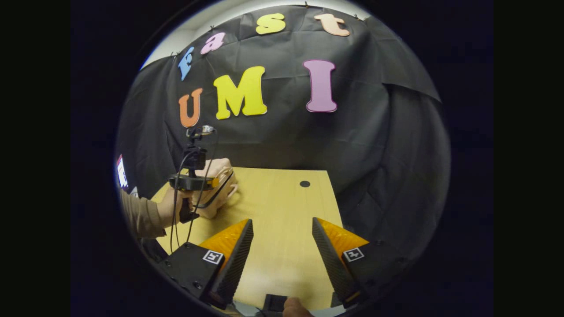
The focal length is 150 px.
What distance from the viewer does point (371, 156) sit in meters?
0.800

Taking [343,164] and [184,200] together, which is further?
[343,164]

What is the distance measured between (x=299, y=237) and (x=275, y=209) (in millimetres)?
188

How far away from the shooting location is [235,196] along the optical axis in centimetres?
71.1

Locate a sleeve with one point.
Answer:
(139, 216)

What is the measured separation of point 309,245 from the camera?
438 mm

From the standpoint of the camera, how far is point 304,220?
21.69 inches

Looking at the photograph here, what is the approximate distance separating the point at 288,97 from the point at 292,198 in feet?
1.950

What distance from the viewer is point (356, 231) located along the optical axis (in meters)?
1.022

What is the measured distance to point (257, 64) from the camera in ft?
1.964

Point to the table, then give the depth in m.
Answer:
(282,194), 0.713 m

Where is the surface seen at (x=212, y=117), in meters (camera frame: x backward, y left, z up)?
(-0.832, 0.448, 0.415)

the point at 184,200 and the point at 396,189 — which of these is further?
the point at 396,189

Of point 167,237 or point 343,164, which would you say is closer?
point 167,237

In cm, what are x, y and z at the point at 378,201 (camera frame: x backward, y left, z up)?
(-83.7, -70.6, -24.2)

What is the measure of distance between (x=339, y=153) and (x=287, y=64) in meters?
0.662

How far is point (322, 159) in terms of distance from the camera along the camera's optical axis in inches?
33.43

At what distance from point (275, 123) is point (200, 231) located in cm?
73.0

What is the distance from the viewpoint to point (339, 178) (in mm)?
903
